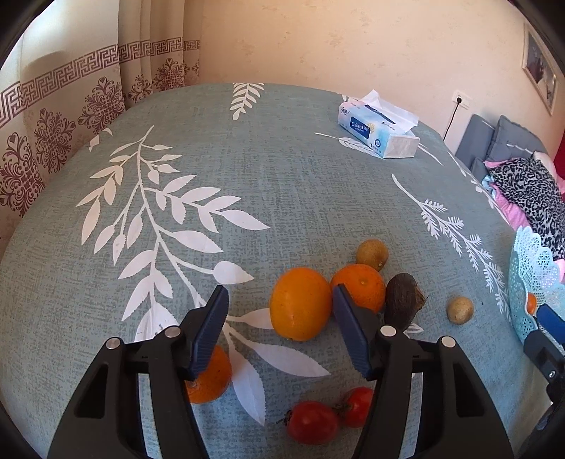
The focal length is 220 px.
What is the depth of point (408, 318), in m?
0.115
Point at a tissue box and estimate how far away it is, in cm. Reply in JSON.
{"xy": [369, 123], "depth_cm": 28.1}
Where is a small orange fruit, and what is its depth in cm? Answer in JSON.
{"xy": [301, 297], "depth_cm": 11.3}
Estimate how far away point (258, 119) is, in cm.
31.0
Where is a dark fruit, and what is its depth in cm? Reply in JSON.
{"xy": [405, 298], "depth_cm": 11.6}
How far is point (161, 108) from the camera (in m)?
0.318
